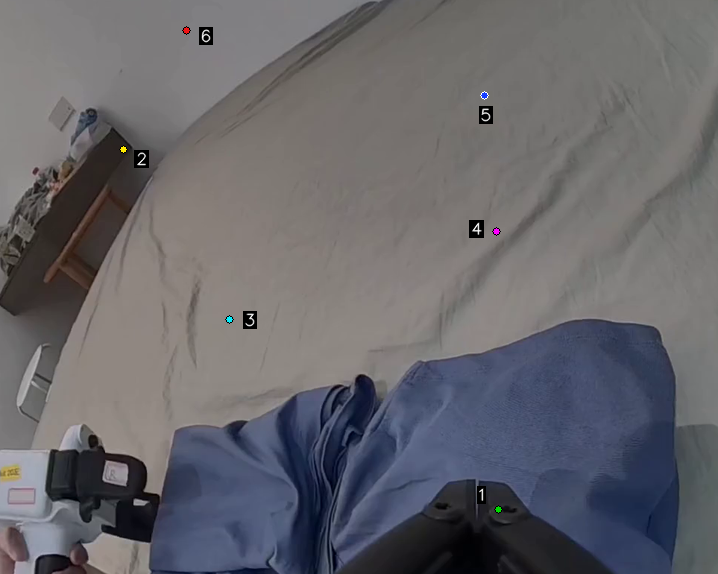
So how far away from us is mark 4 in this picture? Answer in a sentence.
Mark 4 is at a depth of 0.335m.
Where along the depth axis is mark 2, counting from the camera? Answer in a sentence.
Along the camera's viewing axis, mark 2 is 1.729m out.
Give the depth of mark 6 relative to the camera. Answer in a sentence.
The range from the camera to mark 6 is 1.343m.
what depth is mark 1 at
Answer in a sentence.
The camera depth at mark 1 is 0.084m.
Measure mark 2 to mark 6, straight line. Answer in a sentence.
Between mark 2 and mark 6, the distance is 0.644m.
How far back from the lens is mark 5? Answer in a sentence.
The picture puts mark 5 at a depth of 0.478m.
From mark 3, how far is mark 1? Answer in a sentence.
The direct distance between mark 3 and mark 1 works out to 0.468m.
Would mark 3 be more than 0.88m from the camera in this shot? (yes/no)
no
